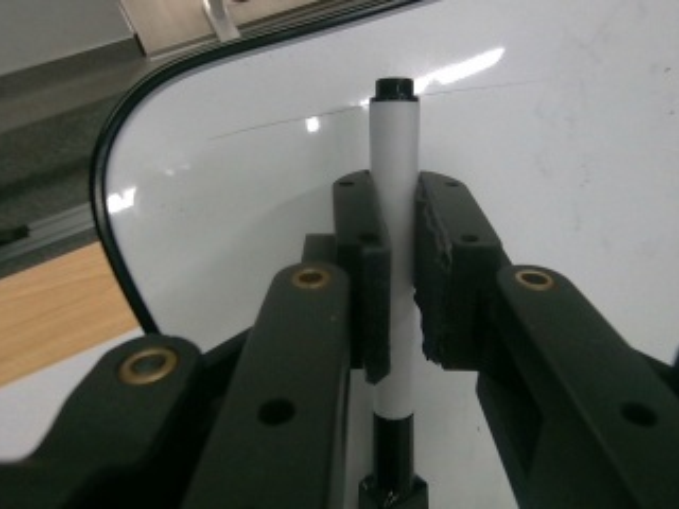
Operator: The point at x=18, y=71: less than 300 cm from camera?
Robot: Yes
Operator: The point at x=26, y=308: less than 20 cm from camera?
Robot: No
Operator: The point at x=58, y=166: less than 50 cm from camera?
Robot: No
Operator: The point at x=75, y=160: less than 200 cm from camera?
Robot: Yes
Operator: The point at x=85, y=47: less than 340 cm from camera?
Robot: Yes
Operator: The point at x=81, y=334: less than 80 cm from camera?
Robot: Yes
